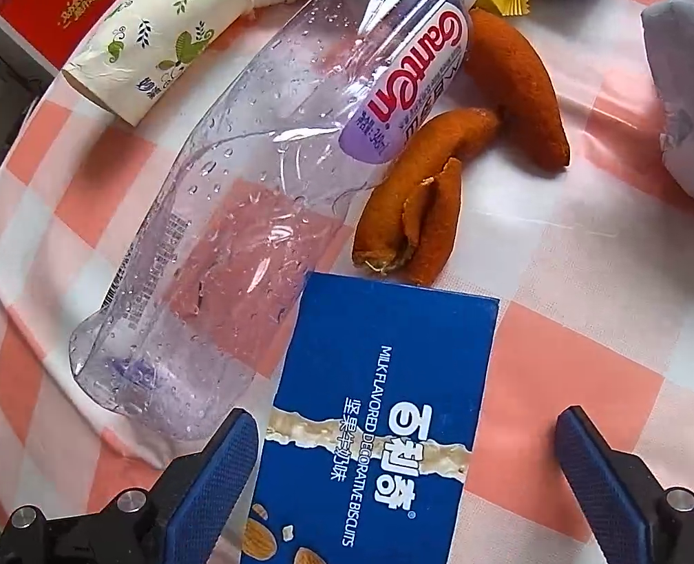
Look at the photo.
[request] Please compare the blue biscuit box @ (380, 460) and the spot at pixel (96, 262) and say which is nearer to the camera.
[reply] Weighing the blue biscuit box @ (380, 460) against the spot at pixel (96, 262) for camera distance, the nearer is the blue biscuit box @ (380, 460).
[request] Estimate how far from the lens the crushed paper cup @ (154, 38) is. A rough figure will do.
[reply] The camera sees the crushed paper cup @ (154, 38) at a depth of 151 millimeters.
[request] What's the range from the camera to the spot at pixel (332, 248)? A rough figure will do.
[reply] Along the camera's viewing axis, the spot at pixel (332, 248) is 139 millimeters out.
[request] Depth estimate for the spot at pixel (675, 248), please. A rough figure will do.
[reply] The distance between the camera and the spot at pixel (675, 248) comes out to 108 millimeters.
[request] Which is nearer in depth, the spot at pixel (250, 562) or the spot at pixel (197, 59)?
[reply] For the spot at pixel (250, 562) versus the spot at pixel (197, 59), closer to the camera is the spot at pixel (250, 562).
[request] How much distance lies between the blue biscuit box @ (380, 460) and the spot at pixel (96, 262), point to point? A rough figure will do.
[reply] The Euclidean distance from the blue biscuit box @ (380, 460) to the spot at pixel (96, 262) measures 152 millimeters.
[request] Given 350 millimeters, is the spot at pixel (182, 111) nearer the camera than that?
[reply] Yes
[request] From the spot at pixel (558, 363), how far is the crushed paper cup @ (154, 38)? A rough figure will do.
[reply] A string stretched from the spot at pixel (558, 363) to the crushed paper cup @ (154, 38) would measure 201 millimeters.
